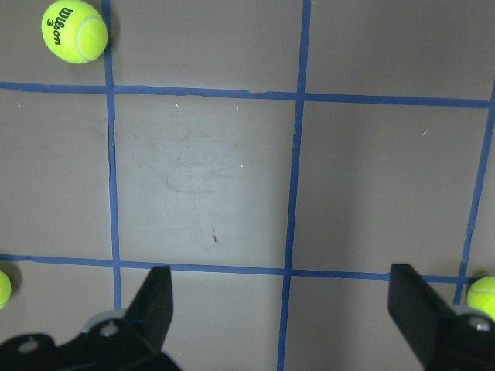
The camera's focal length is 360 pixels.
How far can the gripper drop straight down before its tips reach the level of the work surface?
about 12.5 in

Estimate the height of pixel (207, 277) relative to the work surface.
about 0.0 in

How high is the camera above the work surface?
about 18.3 in

